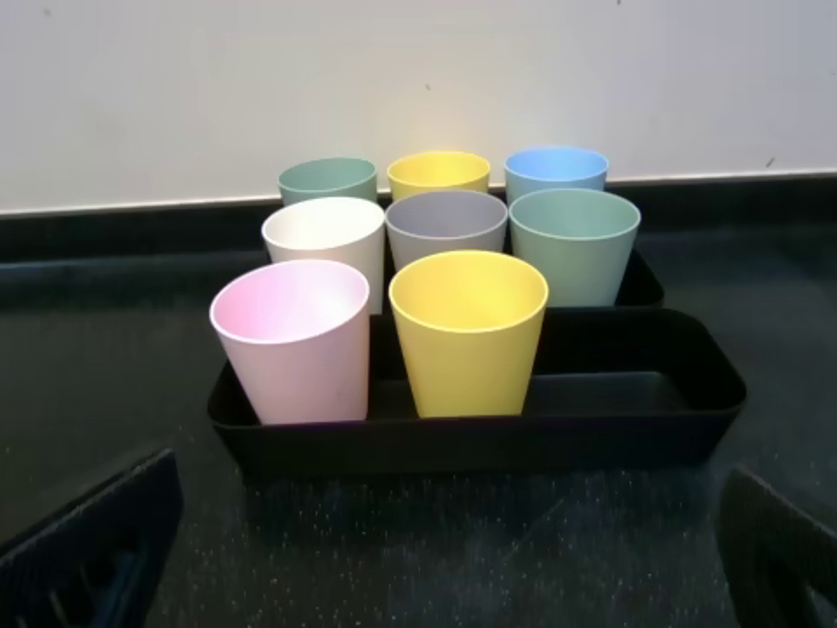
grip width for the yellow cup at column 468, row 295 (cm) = 6.3
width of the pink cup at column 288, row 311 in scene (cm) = 6.7
